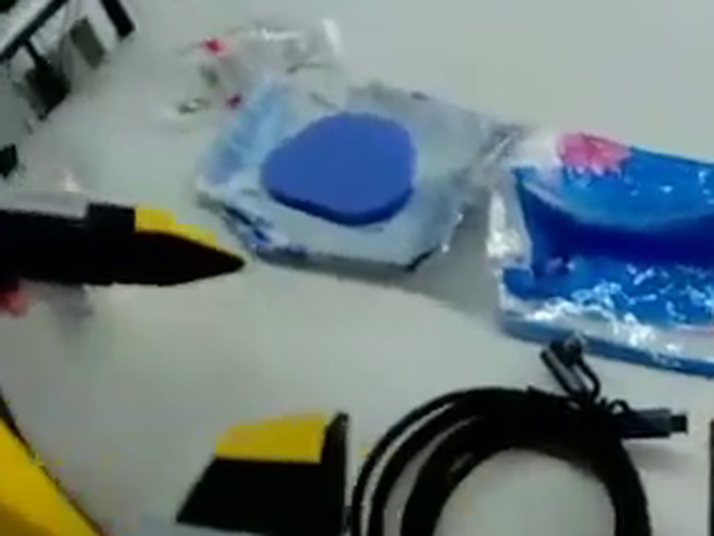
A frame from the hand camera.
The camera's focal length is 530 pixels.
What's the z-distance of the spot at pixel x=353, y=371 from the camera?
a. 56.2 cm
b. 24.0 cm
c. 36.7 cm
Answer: b. 24.0 cm
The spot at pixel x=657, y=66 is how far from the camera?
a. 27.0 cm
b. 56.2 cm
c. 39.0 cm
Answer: a. 27.0 cm
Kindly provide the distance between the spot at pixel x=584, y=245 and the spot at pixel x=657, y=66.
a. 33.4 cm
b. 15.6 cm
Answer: b. 15.6 cm
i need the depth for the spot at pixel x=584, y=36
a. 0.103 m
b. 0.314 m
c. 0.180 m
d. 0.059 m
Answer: b. 0.314 m
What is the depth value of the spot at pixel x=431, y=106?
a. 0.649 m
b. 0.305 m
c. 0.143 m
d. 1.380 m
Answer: b. 0.305 m
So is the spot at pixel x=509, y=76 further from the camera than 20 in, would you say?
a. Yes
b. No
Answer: b. No
